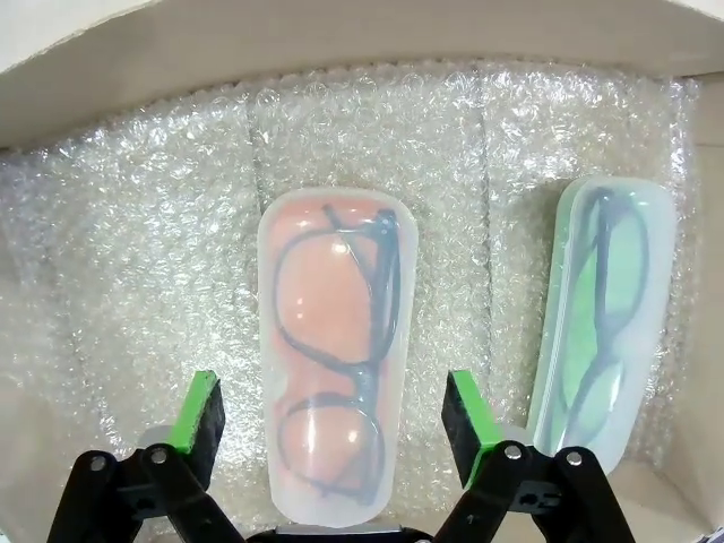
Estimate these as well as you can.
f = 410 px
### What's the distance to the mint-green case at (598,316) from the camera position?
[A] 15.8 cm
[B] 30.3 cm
[A] 15.8 cm

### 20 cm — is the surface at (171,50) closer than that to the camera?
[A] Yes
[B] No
[A] Yes

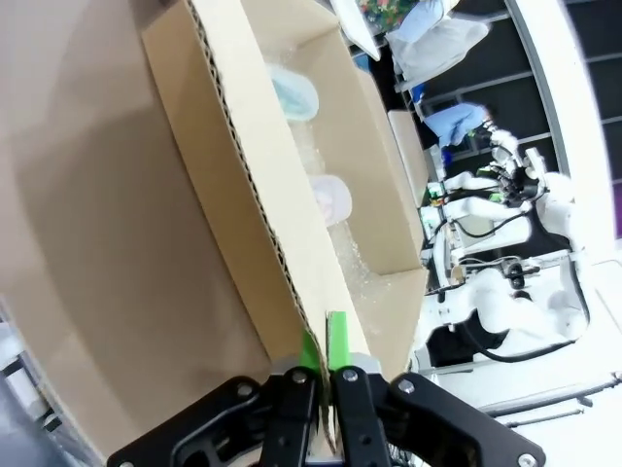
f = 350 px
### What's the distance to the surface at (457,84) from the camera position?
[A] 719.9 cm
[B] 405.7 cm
[B] 405.7 cm

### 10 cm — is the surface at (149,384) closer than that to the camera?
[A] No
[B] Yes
[A] No

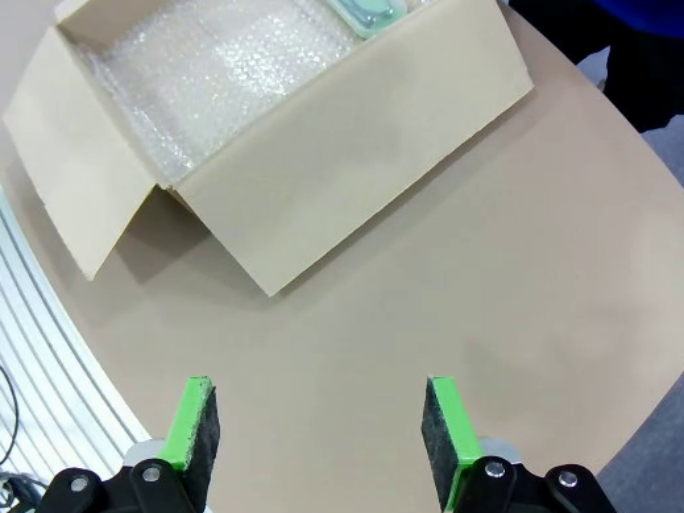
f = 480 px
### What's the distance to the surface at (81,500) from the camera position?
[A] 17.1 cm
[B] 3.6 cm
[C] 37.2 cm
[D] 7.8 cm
[D] 7.8 cm

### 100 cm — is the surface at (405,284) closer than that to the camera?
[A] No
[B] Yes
[B] Yes

